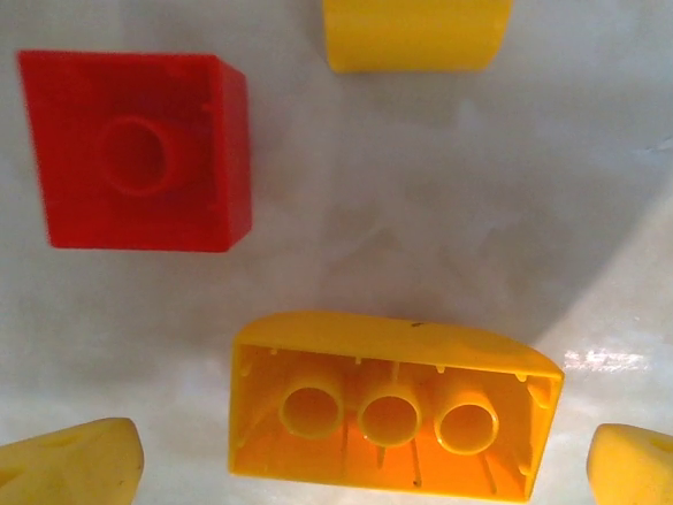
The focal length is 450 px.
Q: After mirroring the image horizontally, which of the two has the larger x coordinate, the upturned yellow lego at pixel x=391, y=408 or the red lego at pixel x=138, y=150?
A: the red lego
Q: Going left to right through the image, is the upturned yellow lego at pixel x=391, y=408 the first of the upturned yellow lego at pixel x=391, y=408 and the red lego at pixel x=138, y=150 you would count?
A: no
